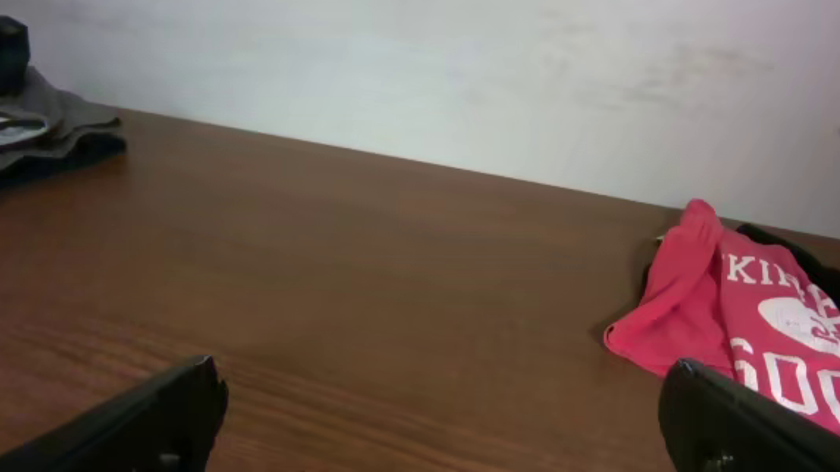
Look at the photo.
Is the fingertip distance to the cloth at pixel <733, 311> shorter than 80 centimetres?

Yes.

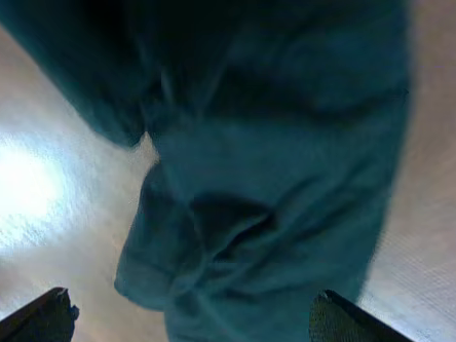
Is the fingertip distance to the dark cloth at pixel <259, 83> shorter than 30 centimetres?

Yes.

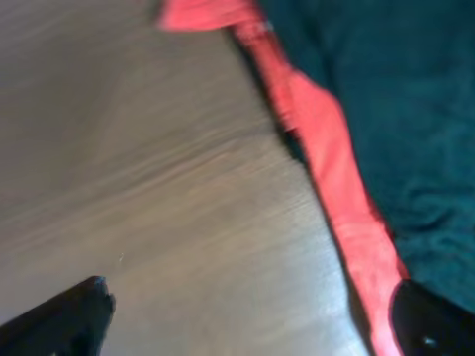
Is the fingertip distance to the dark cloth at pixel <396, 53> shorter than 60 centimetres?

Yes.

